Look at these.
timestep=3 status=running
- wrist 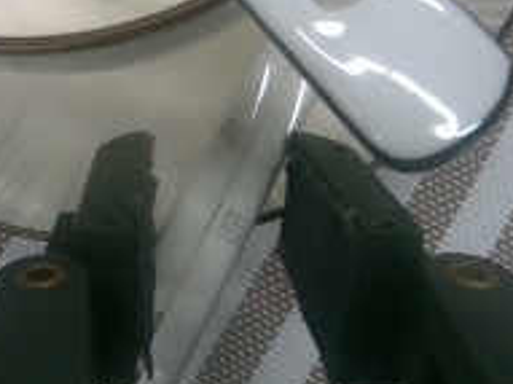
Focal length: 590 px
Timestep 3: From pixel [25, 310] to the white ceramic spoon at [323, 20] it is 2 inches.
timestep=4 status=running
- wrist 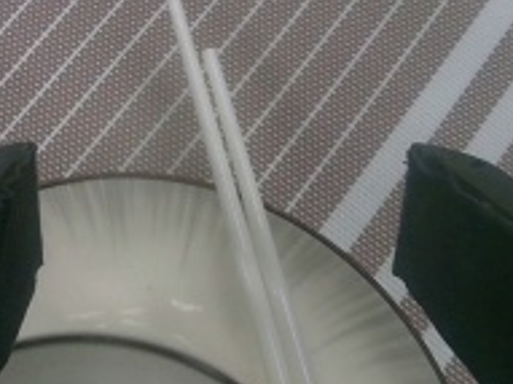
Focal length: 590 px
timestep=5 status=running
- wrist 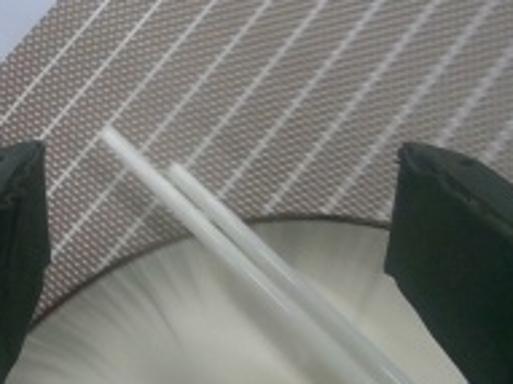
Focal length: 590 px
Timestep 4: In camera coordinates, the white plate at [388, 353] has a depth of 7 inches.
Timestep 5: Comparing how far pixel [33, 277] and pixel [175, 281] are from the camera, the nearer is pixel [33, 277].
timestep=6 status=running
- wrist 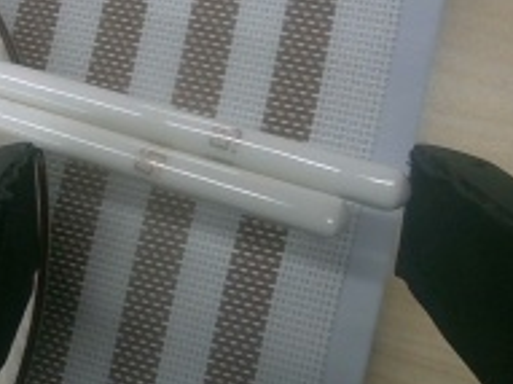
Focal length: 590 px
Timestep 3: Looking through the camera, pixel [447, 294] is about 3 inches away.
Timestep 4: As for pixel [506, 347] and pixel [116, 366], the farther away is pixel [116, 366].
